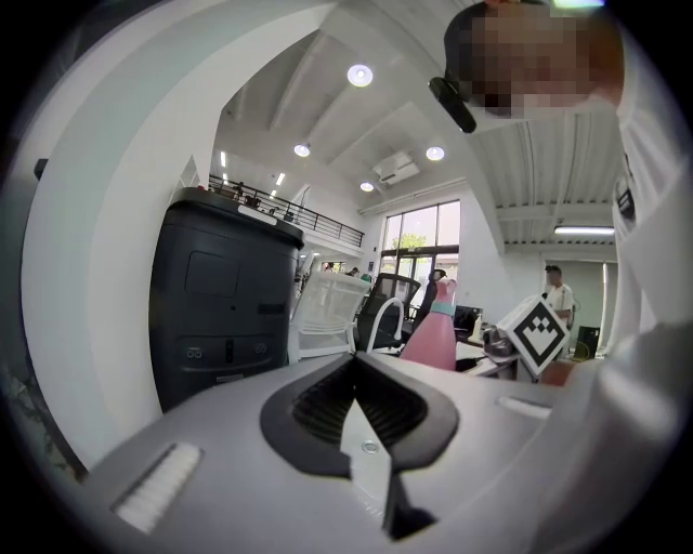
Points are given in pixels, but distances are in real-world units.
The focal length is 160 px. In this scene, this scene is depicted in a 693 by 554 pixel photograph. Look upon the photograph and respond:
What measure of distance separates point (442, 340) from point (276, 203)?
619.1 centimetres

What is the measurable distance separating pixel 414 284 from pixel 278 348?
1032mm

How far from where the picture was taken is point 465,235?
395.6cm

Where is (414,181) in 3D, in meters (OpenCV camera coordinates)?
(2.231, -3.268, 4.914)

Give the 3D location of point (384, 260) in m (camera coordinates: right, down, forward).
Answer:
(1.386, -0.623, 6.188)

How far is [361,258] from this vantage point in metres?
6.766

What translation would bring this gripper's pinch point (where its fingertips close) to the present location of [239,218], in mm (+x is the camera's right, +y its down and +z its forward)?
(-330, -226, 305)

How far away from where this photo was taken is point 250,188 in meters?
4.545

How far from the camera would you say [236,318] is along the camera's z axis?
0.466 metres

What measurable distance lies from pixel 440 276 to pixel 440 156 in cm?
418.4

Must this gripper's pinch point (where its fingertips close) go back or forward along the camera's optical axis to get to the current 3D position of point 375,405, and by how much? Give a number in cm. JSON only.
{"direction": "back", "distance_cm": 2.8}

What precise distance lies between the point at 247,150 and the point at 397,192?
5.242 m

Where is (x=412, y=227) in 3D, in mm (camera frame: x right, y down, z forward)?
(2236, -1730, 5457)

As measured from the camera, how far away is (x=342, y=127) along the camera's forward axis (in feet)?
11.567

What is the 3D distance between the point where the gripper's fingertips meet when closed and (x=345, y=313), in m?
0.960

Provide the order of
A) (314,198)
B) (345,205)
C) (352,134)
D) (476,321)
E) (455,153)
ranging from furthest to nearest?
(345,205) → (314,198) → (352,134) → (476,321) → (455,153)

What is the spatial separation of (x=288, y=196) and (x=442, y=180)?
5.204 m

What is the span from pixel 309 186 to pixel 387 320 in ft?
19.057

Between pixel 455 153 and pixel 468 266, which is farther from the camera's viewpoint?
pixel 468 266

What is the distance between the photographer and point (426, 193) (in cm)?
475.7

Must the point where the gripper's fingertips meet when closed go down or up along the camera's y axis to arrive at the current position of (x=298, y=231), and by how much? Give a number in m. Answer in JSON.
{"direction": "up", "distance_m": 0.223}

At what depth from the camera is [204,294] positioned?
0.386 metres

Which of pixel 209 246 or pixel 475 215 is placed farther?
pixel 475 215

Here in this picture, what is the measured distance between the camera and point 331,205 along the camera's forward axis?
590.9 cm

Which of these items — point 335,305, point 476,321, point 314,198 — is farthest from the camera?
point 314,198

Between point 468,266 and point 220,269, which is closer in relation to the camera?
point 220,269

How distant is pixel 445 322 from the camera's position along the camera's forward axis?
0.622 ft
